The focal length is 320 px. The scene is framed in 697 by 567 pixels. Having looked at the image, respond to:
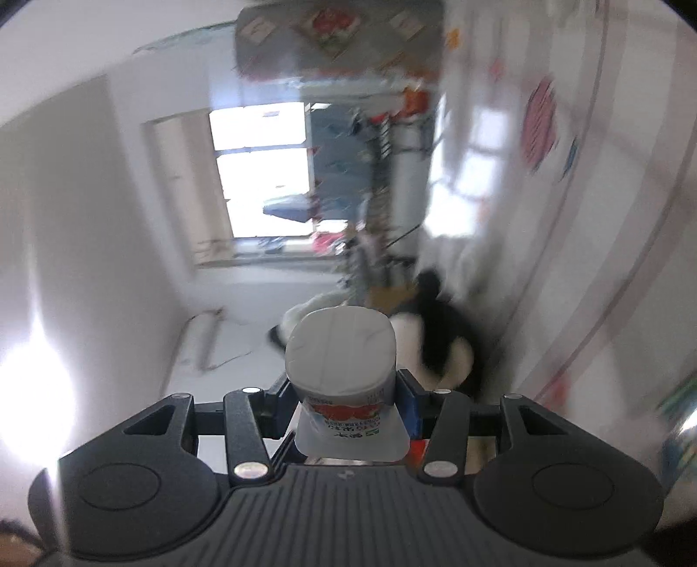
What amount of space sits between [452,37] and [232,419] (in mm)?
437

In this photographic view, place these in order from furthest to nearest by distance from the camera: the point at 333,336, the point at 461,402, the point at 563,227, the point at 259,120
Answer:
the point at 259,120 > the point at 563,227 > the point at 333,336 > the point at 461,402

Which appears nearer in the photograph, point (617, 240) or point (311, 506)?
point (311, 506)

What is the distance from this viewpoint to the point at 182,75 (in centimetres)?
184.8

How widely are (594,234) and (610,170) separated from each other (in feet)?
0.124

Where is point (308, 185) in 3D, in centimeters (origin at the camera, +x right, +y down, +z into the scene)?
(-48.9, -141.4, 389.5)

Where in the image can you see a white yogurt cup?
(342, 358)

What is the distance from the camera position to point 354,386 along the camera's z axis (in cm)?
10.1

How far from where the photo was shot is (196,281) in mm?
3570

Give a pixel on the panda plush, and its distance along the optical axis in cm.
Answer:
[436, 345], 29.1 cm

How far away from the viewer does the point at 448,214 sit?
1.413ft

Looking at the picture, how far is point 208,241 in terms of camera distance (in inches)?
162.69

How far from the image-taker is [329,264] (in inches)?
147.91

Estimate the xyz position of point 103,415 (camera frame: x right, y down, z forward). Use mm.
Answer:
(-2125, 1017, 2109)

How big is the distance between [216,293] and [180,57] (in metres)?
2.598

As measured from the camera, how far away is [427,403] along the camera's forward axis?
0.097m

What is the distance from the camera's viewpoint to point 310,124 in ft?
11.248

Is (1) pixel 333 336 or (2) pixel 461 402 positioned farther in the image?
(1) pixel 333 336

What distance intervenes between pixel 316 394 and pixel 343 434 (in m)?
0.032
